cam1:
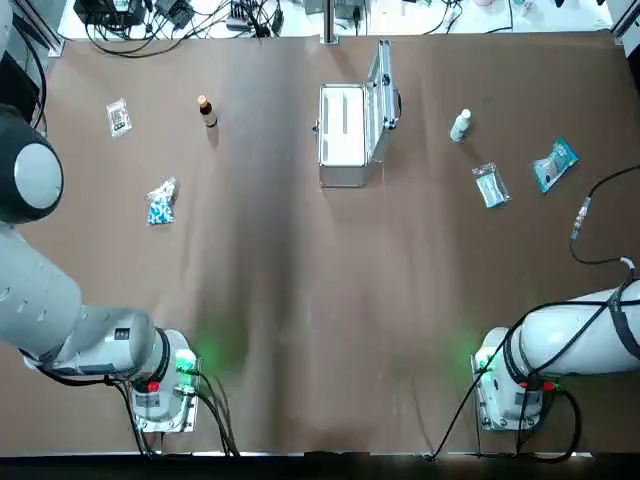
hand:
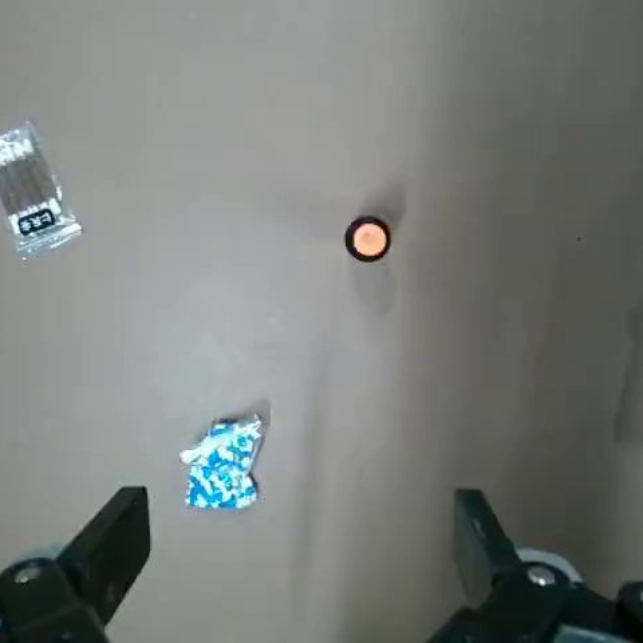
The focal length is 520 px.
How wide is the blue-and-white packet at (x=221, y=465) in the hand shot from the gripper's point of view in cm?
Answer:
About 8.3 centimeters, judging by the image.
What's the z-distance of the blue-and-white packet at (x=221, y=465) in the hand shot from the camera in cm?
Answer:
59.6 centimeters.
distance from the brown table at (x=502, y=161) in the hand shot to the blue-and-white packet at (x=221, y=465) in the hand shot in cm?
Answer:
45.8 centimeters
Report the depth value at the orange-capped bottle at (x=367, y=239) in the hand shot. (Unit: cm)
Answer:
Approximately 47.7 centimeters.
